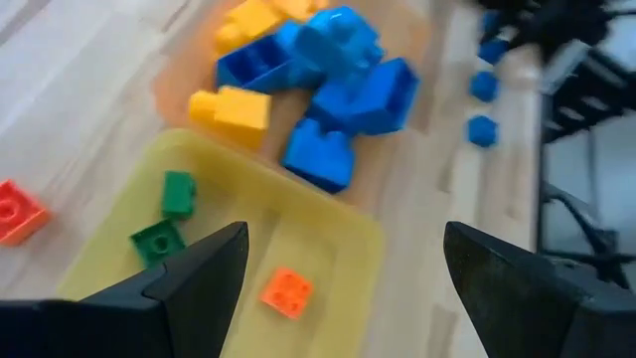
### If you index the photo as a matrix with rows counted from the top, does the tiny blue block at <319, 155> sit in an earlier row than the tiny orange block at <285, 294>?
yes

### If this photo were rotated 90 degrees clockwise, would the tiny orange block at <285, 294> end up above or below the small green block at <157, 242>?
below

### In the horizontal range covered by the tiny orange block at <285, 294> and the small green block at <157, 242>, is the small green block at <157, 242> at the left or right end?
left

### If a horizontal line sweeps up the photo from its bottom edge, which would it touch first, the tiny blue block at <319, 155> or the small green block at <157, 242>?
the small green block

